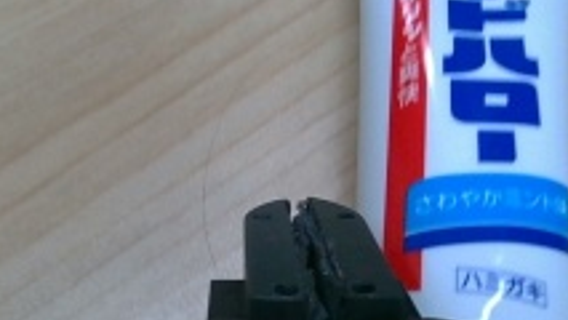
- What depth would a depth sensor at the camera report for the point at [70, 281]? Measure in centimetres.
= 12.9
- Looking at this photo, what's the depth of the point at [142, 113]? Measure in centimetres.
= 14.8
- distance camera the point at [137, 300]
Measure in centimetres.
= 12.8
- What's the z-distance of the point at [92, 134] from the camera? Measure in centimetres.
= 14.5
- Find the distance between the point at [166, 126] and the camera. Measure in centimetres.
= 14.7
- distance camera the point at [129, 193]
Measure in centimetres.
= 13.9
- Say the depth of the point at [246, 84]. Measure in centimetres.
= 15.4
